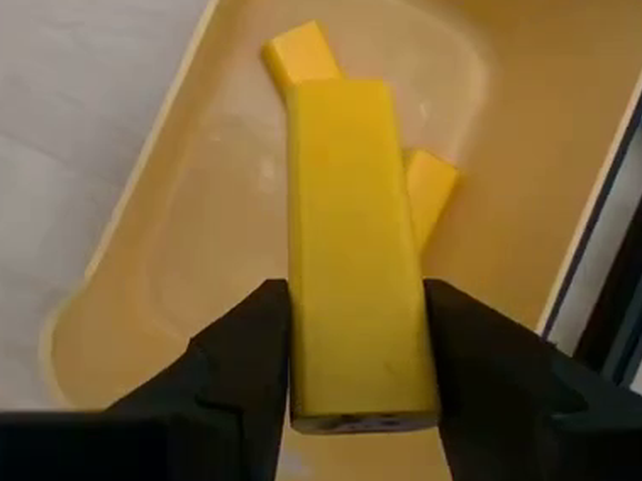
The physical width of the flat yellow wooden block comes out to 2.2 cm.
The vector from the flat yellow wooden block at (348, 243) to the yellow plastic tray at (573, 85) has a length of 14.6 cm.
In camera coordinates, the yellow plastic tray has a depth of 20.0 cm.
